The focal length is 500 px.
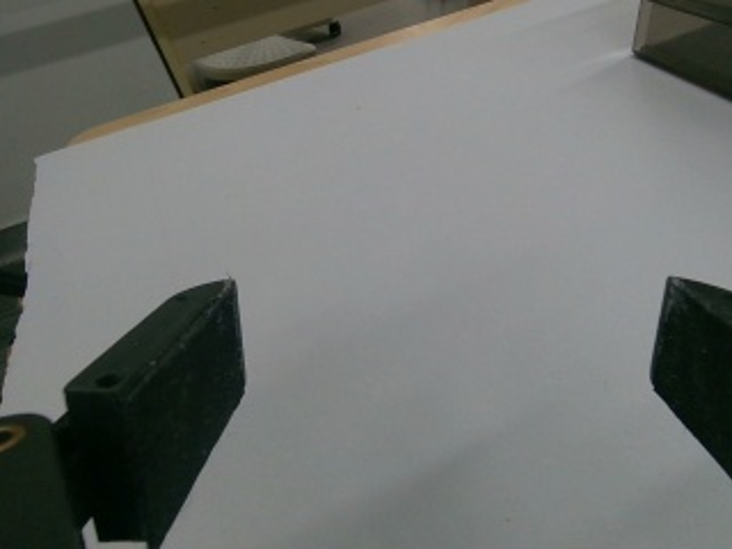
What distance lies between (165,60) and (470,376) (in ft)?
4.33

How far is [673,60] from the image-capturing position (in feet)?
0.88

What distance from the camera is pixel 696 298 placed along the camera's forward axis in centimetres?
8.2

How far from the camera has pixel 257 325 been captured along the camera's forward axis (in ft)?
0.65

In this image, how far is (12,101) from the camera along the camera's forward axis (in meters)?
1.16

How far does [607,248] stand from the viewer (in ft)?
0.63

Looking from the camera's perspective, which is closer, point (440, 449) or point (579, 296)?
point (440, 449)

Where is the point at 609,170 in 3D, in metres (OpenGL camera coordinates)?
(0.114, 0.049, -0.225)

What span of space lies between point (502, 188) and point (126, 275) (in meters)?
0.18

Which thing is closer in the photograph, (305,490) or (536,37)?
(305,490)

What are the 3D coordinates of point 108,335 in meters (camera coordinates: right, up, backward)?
(-0.105, -0.025, -0.209)

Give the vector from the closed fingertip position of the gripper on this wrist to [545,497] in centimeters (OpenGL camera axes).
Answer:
(3.3, -5.4, -2.0)

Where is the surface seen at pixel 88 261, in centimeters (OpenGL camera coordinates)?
(-13.5, 0.6, -24.8)

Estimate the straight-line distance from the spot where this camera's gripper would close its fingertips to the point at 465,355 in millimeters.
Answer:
63

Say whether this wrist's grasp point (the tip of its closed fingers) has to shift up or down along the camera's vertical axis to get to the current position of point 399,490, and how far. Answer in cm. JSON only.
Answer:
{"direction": "down", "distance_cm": 5.5}

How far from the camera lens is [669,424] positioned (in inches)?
5.50

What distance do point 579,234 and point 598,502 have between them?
108 millimetres

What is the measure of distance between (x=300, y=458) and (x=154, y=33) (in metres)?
1.31

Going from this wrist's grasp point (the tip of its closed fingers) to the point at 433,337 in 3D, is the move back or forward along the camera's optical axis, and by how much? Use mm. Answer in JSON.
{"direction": "forward", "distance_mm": 65}

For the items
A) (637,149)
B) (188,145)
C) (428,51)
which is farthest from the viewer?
(428,51)

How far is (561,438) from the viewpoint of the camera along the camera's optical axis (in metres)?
0.14

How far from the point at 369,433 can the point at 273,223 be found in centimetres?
12.3

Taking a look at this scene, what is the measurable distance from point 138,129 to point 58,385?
0.21 meters

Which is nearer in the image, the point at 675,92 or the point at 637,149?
the point at 637,149

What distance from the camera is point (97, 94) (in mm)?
1210

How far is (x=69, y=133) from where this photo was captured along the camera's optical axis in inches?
48.85

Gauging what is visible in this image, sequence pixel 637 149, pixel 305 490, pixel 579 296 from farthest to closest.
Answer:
pixel 637 149
pixel 579 296
pixel 305 490
